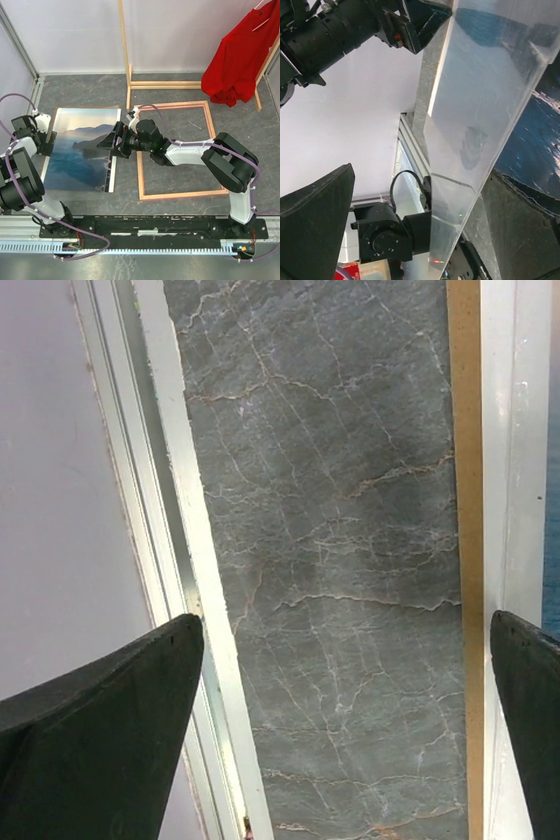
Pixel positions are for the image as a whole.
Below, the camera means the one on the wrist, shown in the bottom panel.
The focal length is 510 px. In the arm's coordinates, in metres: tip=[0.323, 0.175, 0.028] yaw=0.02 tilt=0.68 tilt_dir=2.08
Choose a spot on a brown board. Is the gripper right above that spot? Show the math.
Brown board: pixel (466, 513)
Going straight down, the gripper lands at: (367, 601)
Offset right in the picture: about 0.031 m
Offset up in the picture: about 0.031 m
Picture right, in the arm's axes = (cos(yaw), sin(yaw)) = (cos(0.02), sin(0.02)) = (1.000, 0.020)
Picture up, in the arm's axes = (-sin(yaw), cos(yaw)) = (-0.020, 1.000)
Move = offset right * picture right + offset up * picture up = 0.031 * (1.000, 0.020) + 0.031 * (-0.020, 1.000) = (0.030, 0.032) m
Goal = tip + move = (0.323, 0.175) + (0.030, 0.032) = (0.353, 0.207) m
Length of the move = sqrt(0.030^2 + 0.032^2) = 0.044 m
Lined up (within 0.02 m)? 0.044 >= 0.02, so no
